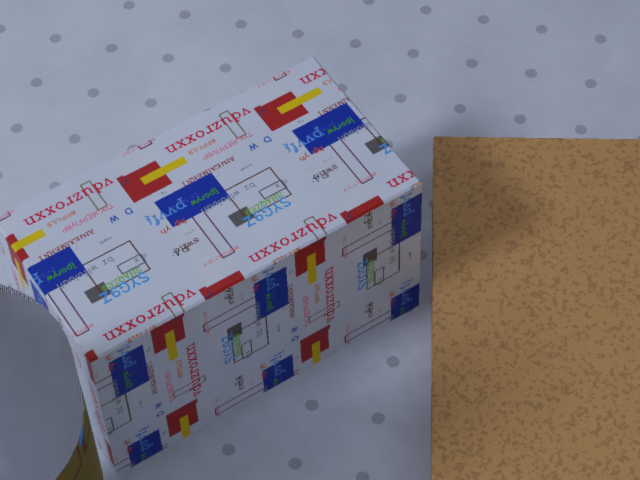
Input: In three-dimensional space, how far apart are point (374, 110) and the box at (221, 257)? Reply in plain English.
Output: It comes to 0.157 m.
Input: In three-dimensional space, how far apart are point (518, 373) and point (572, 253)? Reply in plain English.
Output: It comes to 0.056 m.
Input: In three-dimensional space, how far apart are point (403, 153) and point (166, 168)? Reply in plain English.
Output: It comes to 0.132 m.
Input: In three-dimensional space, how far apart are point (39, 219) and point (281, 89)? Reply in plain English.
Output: It comes to 0.099 m.
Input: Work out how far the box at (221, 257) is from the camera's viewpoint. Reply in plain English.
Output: Close to 0.638 m.
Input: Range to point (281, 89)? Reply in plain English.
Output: That's 0.679 m.
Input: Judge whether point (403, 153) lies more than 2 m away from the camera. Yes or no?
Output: No.
